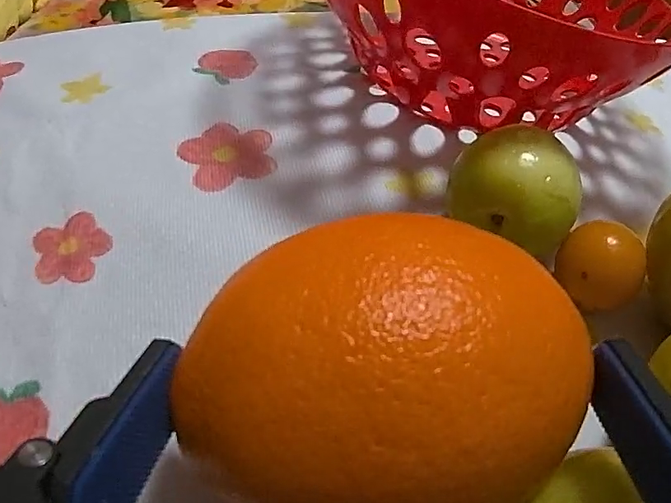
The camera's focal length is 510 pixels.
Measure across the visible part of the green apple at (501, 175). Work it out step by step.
Real span ≈ 4.7 cm
Edges: (460, 154), (578, 215)
Span in pixels = √((578 − 460)² + (215 − 154)²) = 133 px
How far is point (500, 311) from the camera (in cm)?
8.5
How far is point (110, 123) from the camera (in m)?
0.22
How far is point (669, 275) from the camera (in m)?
0.16
